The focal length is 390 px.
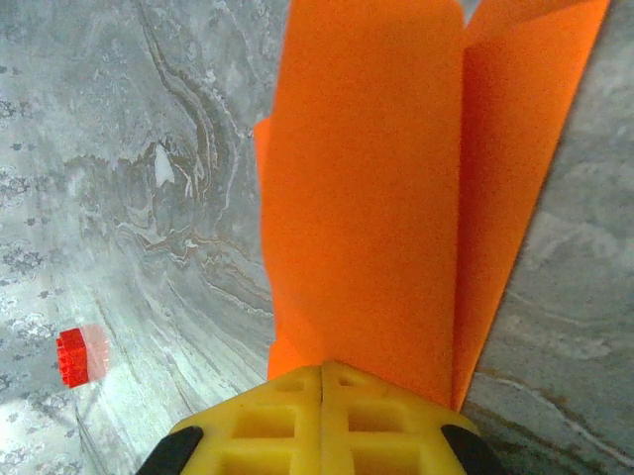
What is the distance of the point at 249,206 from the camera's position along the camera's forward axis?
11.5 cm

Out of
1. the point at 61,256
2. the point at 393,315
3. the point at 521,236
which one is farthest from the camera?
the point at 61,256

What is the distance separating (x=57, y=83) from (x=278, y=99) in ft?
1.035

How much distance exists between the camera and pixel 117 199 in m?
0.228

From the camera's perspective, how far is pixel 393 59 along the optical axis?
0.218ft

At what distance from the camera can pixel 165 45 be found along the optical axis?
14.2 centimetres

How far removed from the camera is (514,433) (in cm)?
6.3

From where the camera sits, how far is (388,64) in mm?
67

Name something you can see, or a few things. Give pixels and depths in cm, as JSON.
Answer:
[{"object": "small red block", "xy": [71, 356], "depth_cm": 41.3}, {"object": "folded paper", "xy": [376, 198], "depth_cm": 7.5}]

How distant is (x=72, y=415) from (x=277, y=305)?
0.690 meters

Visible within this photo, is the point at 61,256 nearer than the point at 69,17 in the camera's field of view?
No

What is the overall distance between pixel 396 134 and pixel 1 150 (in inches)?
27.55

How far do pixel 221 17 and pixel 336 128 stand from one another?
6.1 cm

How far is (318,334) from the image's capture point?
0.094 metres

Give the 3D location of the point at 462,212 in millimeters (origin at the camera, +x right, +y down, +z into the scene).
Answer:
(24, -4, 64)

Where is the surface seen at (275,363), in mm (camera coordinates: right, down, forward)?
(-12, 37, 114)

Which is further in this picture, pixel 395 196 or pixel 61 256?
pixel 61 256

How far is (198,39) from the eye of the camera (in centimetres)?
12.3
